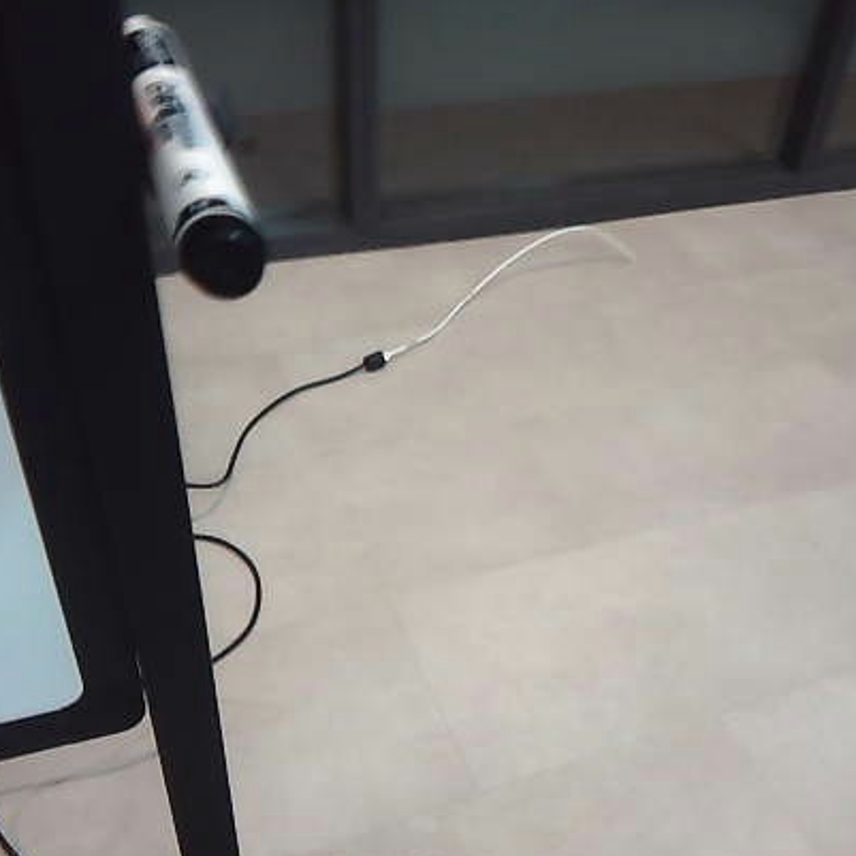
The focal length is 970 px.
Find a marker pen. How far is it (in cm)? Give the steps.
Position in the image: (188, 156)
Endpoints: (151, 168), (225, 142)
Apparent size = √((225 − 151)² + (168 − 142)²) = 78 px
True size ≈ 1.5 cm
Distance from the camera = focal length × true size / apparent size = 970 × 1.5 / 78 = 18.7 cm
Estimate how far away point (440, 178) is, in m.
2.023
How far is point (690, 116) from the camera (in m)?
2.154
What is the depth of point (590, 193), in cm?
215.8
